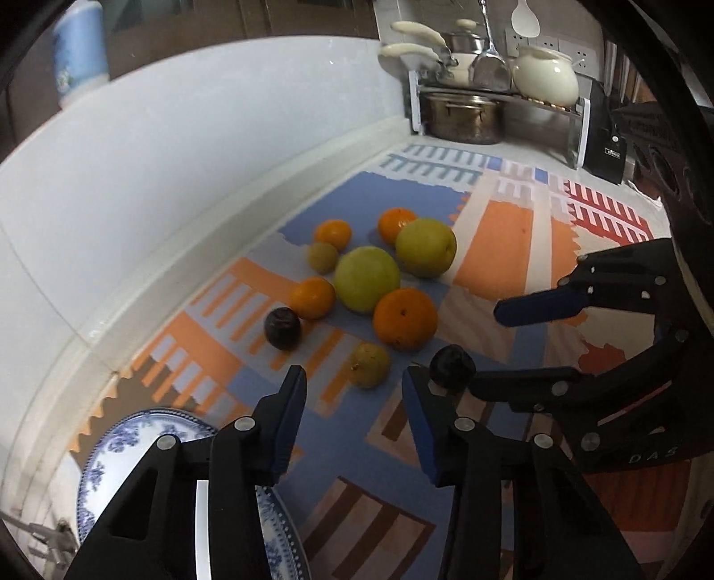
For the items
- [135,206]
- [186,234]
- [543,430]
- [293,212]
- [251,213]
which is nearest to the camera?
[543,430]

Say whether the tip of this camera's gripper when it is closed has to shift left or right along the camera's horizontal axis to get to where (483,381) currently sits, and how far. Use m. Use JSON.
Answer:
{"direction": "right", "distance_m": 0.060}

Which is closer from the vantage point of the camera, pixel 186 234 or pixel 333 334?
pixel 333 334

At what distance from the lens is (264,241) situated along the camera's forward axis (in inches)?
11.61

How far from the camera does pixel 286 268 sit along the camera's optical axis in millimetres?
263

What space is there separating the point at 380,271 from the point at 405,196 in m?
0.19

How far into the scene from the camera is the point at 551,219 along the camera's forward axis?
268mm

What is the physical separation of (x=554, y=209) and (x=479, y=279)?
0.21 m

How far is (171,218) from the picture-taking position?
0.752ft

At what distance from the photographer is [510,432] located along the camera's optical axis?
13.1cm

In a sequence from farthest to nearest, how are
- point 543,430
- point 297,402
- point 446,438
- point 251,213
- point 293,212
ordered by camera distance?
1. point 293,212
2. point 251,213
3. point 543,430
4. point 297,402
5. point 446,438

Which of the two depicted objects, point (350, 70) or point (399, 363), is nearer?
point (399, 363)

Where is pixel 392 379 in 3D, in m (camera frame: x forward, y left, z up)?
(0.170, -0.025, -0.049)

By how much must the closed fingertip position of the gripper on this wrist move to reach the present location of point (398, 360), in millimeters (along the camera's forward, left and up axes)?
(48, -30, -4)

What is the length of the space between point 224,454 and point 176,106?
0.30 metres

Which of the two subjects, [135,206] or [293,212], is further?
[293,212]

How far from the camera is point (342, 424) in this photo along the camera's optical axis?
0.505 ft

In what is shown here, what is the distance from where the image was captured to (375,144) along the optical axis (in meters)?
0.46

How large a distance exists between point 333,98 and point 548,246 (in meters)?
0.37

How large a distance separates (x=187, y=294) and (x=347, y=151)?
12.98 inches

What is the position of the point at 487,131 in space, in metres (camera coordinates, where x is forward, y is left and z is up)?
(0.462, -0.292, 0.375)

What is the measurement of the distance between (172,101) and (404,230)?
0.26 m

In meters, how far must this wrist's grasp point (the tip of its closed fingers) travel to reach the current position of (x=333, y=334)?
0.07

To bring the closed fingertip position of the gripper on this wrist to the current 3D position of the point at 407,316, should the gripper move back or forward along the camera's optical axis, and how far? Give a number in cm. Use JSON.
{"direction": "forward", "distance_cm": 3.3}

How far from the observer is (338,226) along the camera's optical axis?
0.836 ft

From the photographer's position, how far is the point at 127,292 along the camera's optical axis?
20.6 cm

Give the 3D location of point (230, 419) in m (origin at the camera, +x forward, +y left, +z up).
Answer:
(0.162, 0.084, -0.080)
